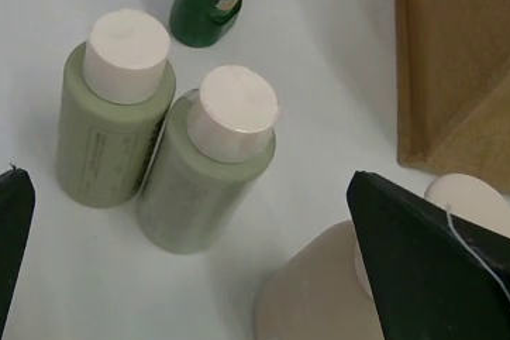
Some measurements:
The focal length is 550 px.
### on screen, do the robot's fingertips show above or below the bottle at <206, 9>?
Below

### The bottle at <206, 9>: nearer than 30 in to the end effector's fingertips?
Yes

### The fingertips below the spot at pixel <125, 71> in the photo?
Yes

